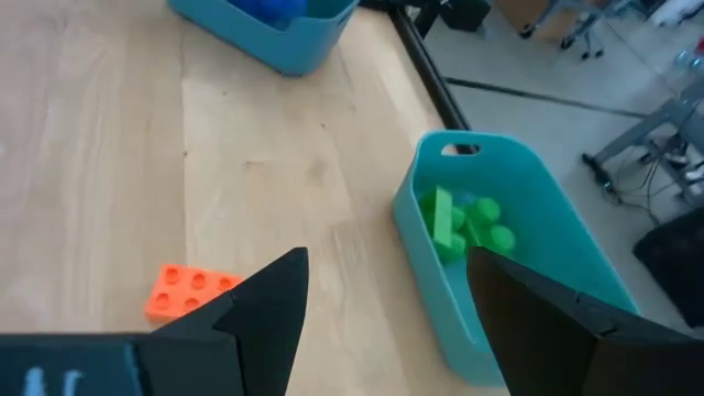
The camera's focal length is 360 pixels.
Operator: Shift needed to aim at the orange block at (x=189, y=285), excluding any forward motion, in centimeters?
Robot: Left 11.0cm, down 6.9cm
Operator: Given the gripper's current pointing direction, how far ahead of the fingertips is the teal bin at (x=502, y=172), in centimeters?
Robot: 24.0cm
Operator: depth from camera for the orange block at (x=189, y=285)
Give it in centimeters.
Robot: 21.5cm
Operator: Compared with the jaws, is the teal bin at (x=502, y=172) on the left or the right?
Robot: Right
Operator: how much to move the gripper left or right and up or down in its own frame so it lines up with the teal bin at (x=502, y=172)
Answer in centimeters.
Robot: Right 13.4cm, down 4.2cm
